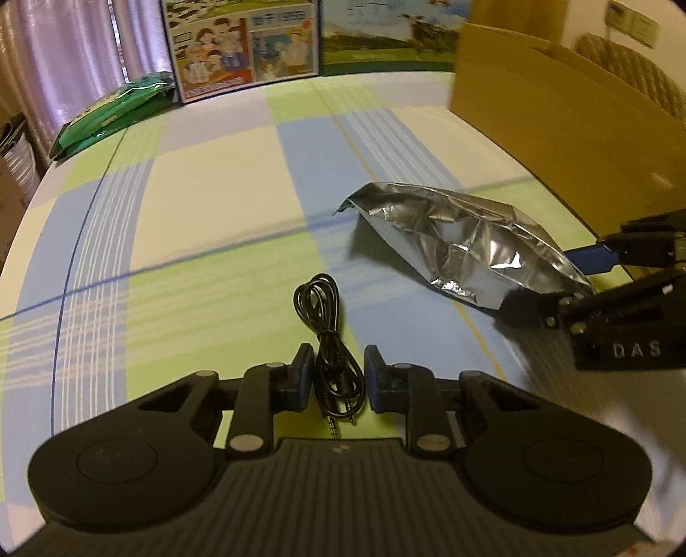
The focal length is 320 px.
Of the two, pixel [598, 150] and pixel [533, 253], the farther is pixel [598, 150].
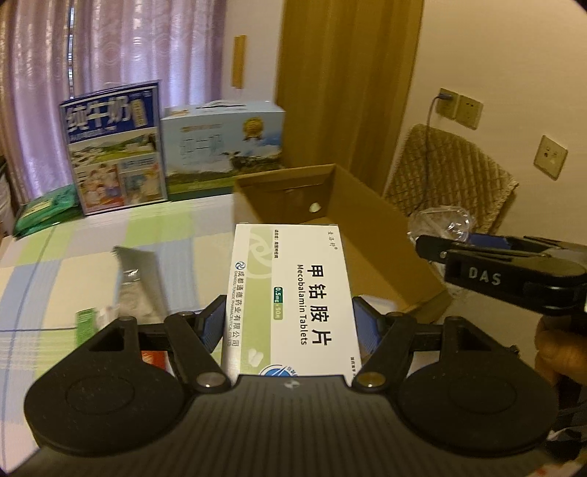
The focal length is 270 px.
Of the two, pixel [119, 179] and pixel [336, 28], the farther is pixel [336, 28].
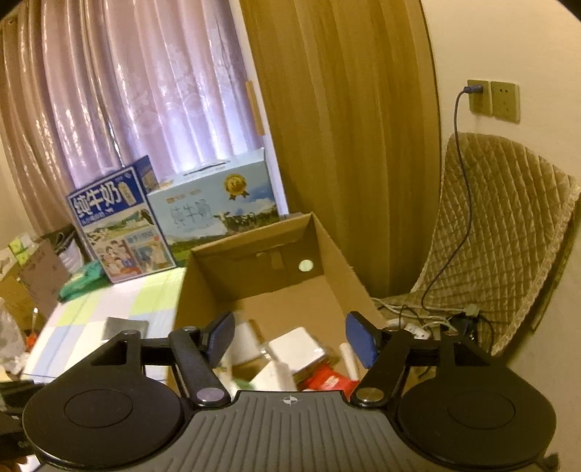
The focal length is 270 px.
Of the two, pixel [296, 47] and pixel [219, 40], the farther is pixel [219, 40].
